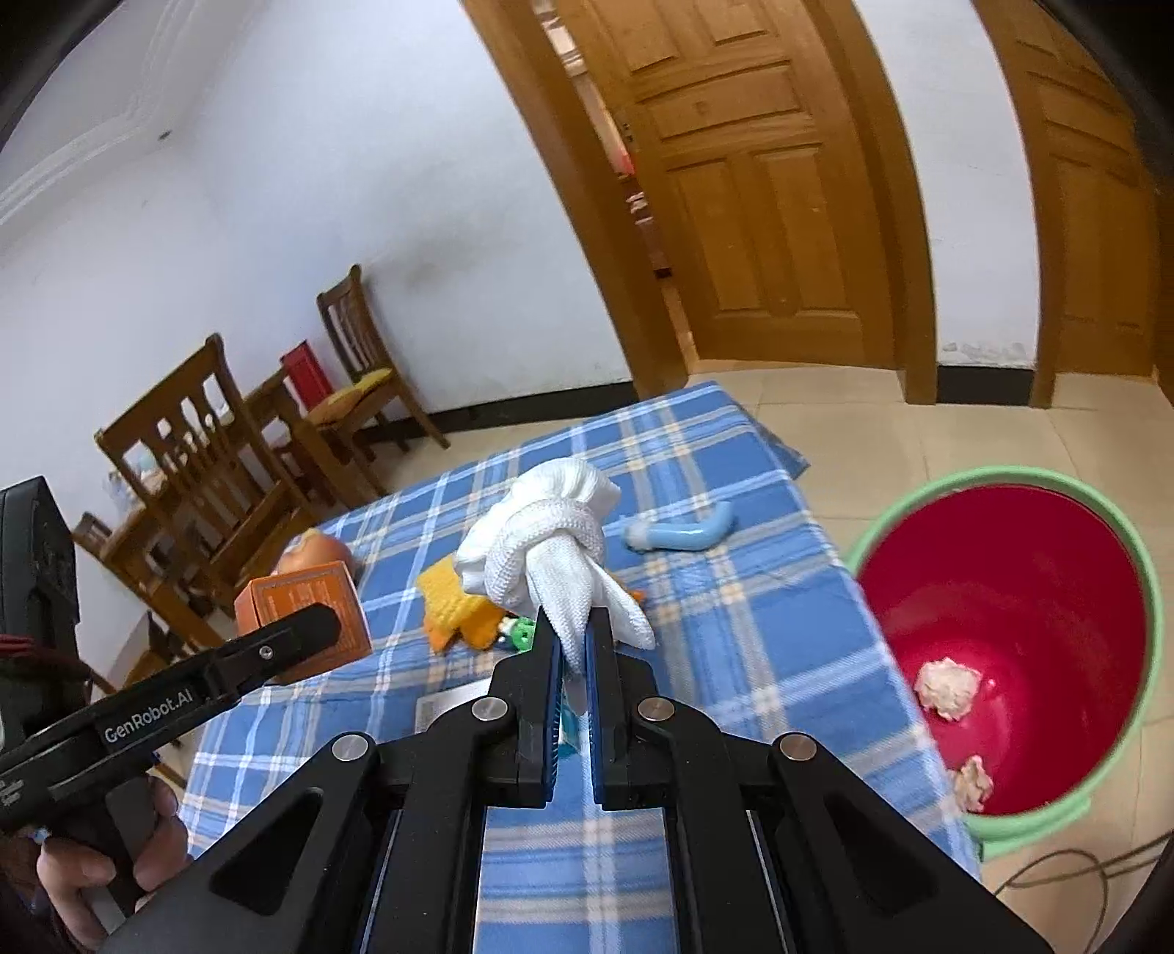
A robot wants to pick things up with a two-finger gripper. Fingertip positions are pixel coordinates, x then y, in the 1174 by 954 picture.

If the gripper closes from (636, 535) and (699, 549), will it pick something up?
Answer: No

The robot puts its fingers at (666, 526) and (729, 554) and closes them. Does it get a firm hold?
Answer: No

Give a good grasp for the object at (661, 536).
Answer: [[678, 514], [692, 572]]

